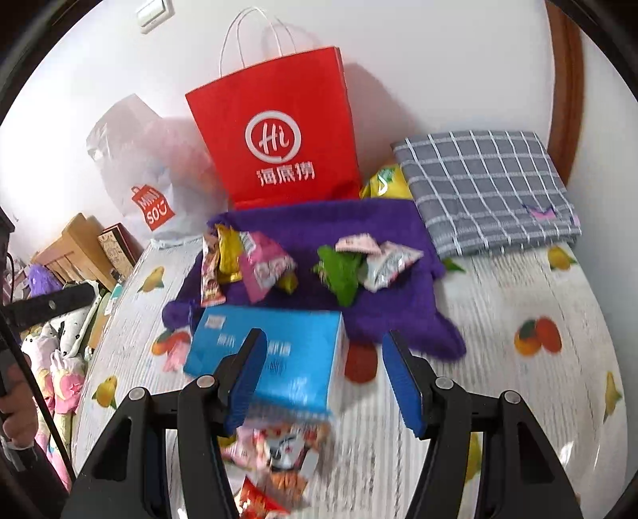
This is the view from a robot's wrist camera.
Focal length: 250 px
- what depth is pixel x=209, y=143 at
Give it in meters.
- Close to 0.320 m.
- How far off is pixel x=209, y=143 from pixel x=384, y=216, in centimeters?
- It comes to 29.8 cm.
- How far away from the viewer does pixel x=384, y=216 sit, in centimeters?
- Around 35.6 cm.
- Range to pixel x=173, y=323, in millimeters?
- The camera is 304 mm from pixel x=173, y=323.
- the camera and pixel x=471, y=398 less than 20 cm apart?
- Yes.
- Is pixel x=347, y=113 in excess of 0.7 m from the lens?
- No.
